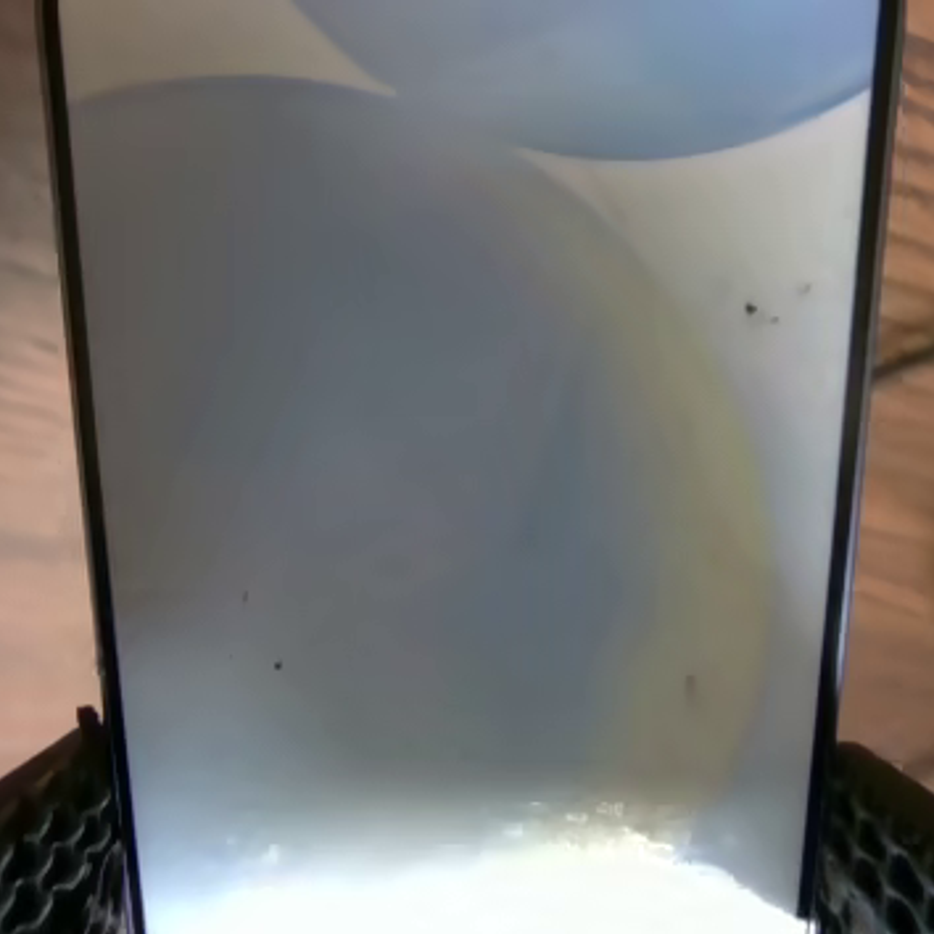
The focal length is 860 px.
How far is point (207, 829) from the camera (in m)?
0.088
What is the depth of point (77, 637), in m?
0.211
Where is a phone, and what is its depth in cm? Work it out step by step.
Location: (470, 228)
Opposite edges: (83, 474), (858, 474)
Size in the image = 858 - 83 = 775 px
Actual size ≈ 7.4 cm
Distance from the camera = focal length × actual size / size in the image = 860 × 7.4 / 775 = 8.2 cm
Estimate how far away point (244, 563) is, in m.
0.082
